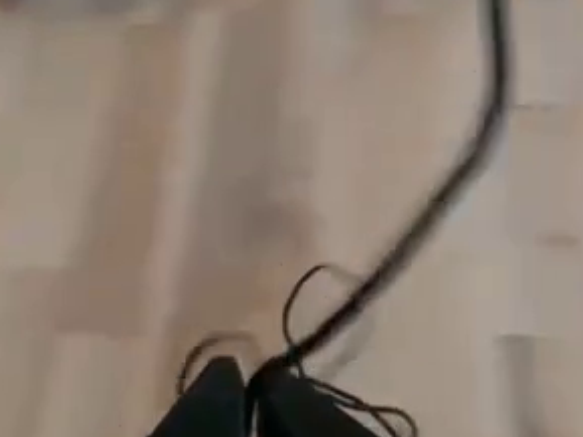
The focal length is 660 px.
Which of the two, the surface at <533, 415> or the surface at <529, 182>, is further from the camera?
surface at <529, 182>
does the surface at <394, 186> exceed 21 cm in distance from the camera
(Y/N)
Y
Is the surface at <283, 290> more distant from the camera than 20 cm? (Y/N)
Y
What is the distance between the camera and the surface at <154, 99> (cm)? Leave out the unit.
40.9
Find the distance between the surface at <269, 27> and the camera. (in cm) Leave out the unit.
45.2
How distant is the surface at <394, 186> from the surface at <154, 99> (cm)? Leave out the unit.
15.5
Is the surface at <25, 359> less than 21 cm from the camera? (Y/N)
N
